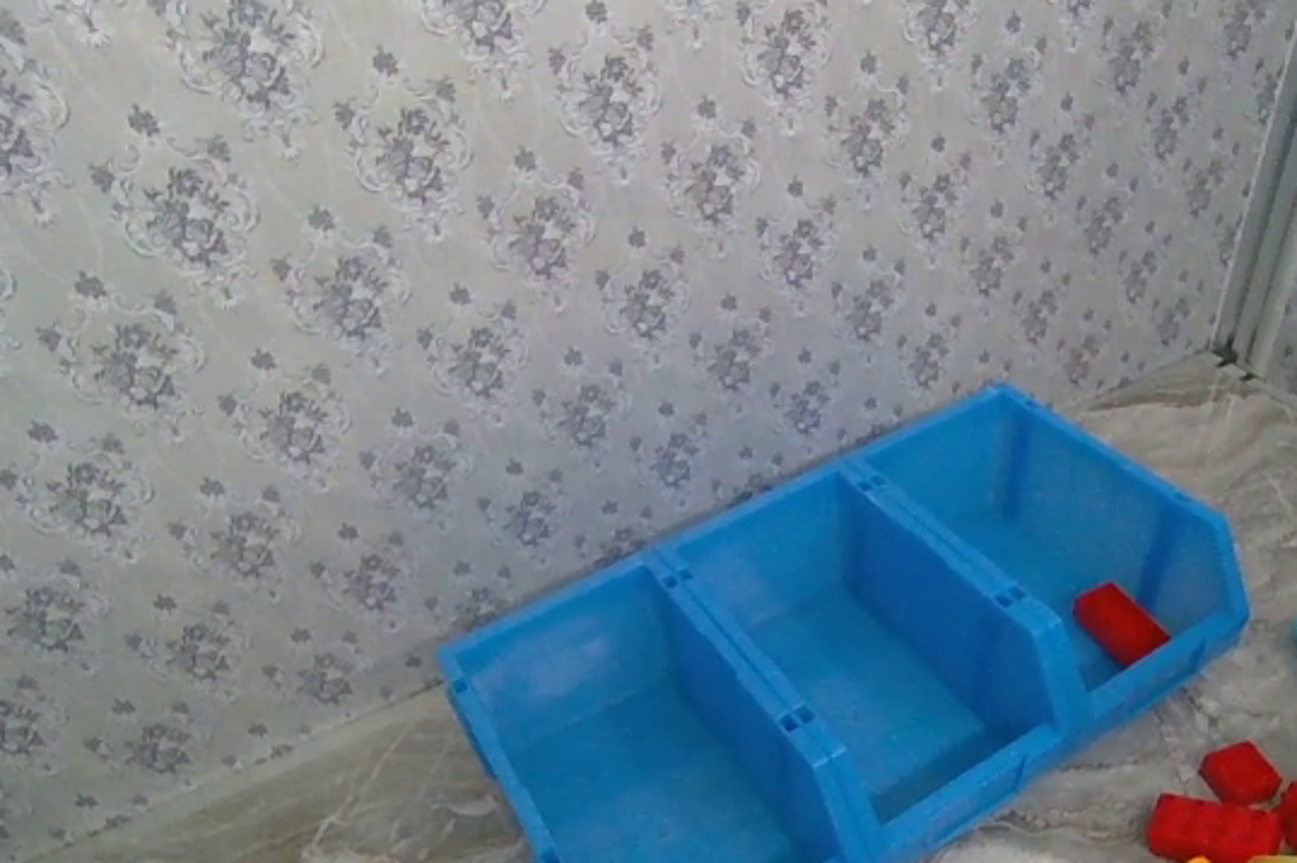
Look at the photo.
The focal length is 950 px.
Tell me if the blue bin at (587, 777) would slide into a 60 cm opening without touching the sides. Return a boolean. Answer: True
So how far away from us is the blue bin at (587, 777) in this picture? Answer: Roughly 62.9 cm from the viewpoint.
